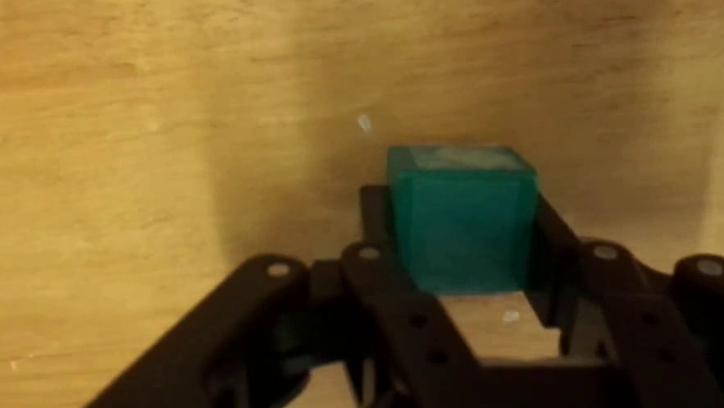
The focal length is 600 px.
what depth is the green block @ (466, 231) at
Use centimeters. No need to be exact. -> 15 centimeters or so.
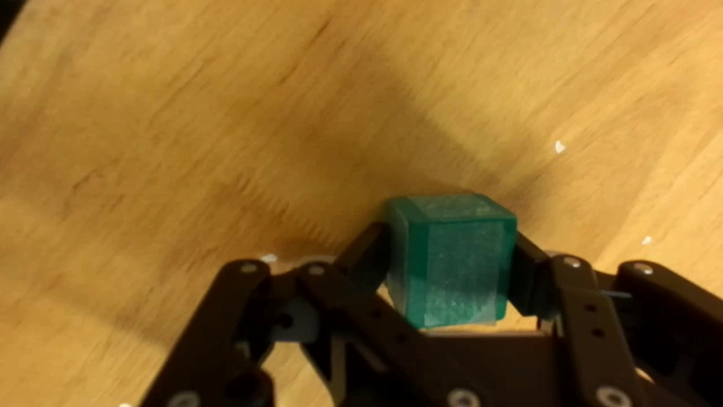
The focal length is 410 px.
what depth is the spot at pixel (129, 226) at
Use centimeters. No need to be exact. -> 14 centimeters or so.
